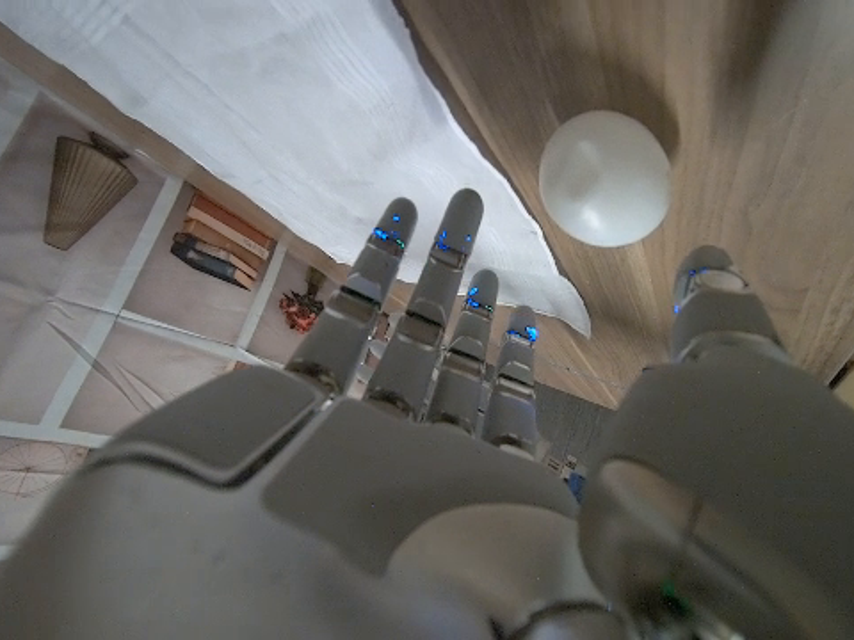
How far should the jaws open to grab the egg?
44 mm
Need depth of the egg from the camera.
134 mm
